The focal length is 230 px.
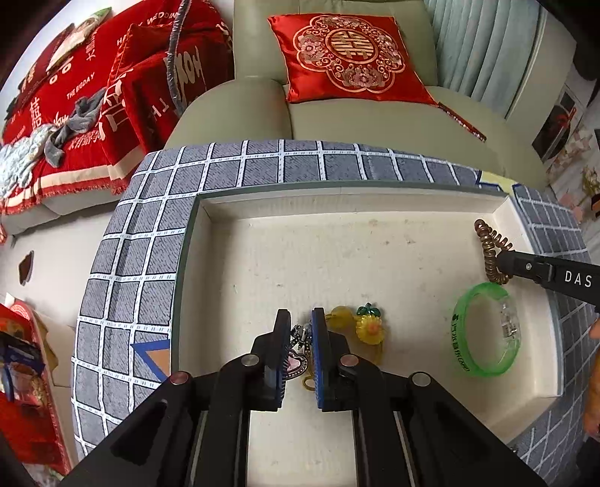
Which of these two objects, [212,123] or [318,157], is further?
[212,123]

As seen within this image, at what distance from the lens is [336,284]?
15.2 cm

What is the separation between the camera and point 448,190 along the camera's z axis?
15.7cm

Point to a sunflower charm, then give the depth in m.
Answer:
[369, 330], 0.126 m

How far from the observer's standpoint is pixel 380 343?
13.0cm

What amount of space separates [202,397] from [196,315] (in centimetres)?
7.8

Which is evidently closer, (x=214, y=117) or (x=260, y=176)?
(x=260, y=176)

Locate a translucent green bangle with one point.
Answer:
(484,330)

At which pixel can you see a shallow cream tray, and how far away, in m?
(338, 210), 0.175 m

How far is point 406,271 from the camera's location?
156mm

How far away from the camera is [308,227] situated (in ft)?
0.566

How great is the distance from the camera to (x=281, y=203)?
0.542ft

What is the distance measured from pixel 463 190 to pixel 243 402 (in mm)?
210

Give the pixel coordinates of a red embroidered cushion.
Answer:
(349,60)

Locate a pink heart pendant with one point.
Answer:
(296,362)

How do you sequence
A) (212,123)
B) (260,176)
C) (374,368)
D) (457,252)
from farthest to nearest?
(212,123), (260,176), (457,252), (374,368)

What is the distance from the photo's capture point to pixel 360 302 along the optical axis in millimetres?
146

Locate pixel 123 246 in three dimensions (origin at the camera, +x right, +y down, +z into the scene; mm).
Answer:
(-168, -9, 170)

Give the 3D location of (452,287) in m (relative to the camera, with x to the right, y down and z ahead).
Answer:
(0.115, 0.024, 0.149)

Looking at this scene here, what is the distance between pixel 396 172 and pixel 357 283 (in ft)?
0.436

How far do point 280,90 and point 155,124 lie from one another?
0.352 m

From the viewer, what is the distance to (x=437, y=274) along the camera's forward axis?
0.154 metres
